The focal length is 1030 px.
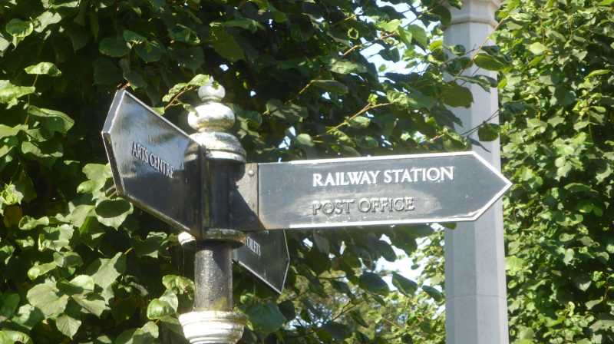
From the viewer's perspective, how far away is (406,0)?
4570mm

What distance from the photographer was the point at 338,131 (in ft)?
12.9

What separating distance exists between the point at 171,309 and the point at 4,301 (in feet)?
1.71

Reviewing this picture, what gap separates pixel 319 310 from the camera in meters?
4.25

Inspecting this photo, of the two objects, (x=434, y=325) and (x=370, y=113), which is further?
(x=434, y=325)

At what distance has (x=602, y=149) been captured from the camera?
315 inches

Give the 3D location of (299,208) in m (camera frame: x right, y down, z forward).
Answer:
(-0.02, 0.08, 2.35)

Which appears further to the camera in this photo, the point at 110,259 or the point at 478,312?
the point at 478,312

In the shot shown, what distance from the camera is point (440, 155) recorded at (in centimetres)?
233

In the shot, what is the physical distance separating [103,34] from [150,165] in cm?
165

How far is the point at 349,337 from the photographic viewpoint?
4191 millimetres

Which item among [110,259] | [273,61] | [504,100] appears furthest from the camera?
[504,100]

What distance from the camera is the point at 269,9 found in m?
3.81

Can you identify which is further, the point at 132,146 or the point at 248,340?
the point at 248,340

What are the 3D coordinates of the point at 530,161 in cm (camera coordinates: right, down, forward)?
(178, -8, 819)

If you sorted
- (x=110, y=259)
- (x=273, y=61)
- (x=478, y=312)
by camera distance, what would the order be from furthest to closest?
(x=478, y=312) → (x=273, y=61) → (x=110, y=259)

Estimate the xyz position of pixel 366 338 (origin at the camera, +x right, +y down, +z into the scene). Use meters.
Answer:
(0.25, 0.71, 4.38)

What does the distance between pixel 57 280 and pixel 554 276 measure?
5536 mm

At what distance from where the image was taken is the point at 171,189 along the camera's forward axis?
2225 millimetres

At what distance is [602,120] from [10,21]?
5.62 metres

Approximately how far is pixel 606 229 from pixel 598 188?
323 millimetres

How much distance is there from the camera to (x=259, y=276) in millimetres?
2527

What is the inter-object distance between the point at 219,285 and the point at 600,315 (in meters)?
6.01
